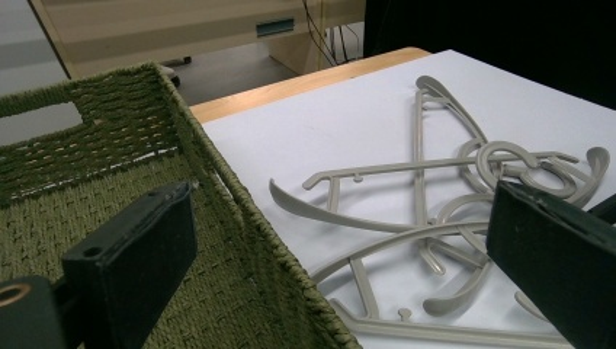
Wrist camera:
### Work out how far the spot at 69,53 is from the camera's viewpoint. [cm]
~113.9 cm.

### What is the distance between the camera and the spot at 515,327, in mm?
~245 mm.

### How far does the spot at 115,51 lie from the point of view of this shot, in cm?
~121.6 cm.

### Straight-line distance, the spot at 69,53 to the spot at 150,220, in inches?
~56.3 in.

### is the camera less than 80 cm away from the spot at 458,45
No.

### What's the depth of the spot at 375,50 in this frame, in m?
~1.530 m.

